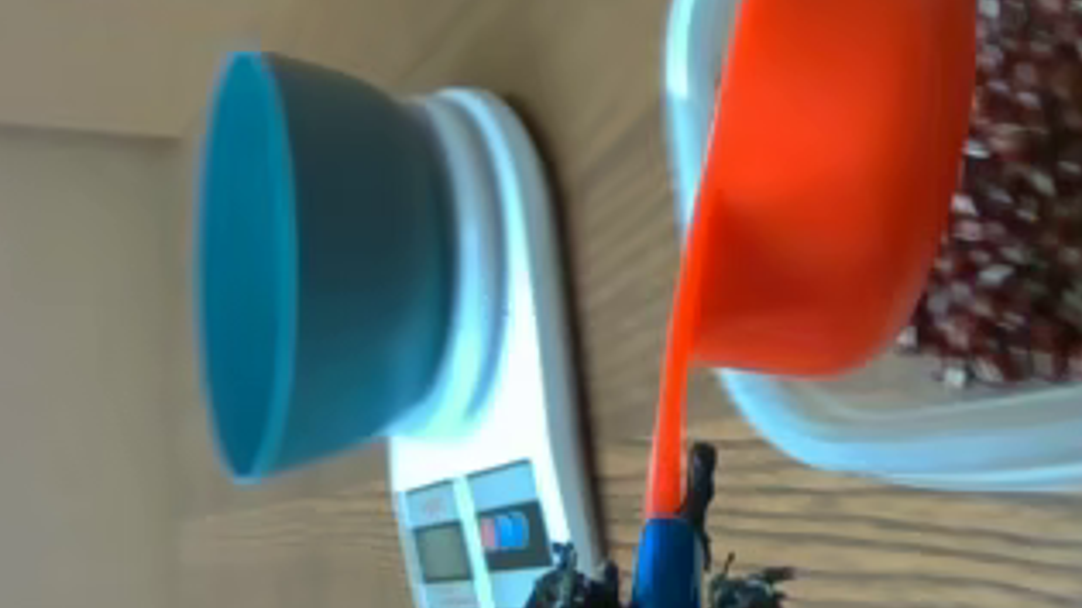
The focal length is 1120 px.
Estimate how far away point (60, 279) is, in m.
1.08
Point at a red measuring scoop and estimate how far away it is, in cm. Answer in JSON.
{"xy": [850, 63], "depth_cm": 13.1}
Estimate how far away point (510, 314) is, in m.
0.41
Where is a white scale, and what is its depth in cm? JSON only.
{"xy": [489, 492], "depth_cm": 42.7}
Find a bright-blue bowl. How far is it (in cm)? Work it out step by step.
Location: (324, 194)
Opposite edges: (324, 70), (324, 455)
Apparent size = 455 - 70 = 385 px
True size ~ 13.8 cm
Depth = focal length * true size / apparent size = 1120 * 13.8 / 385 = 40.1 cm
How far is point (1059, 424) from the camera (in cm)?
15.5
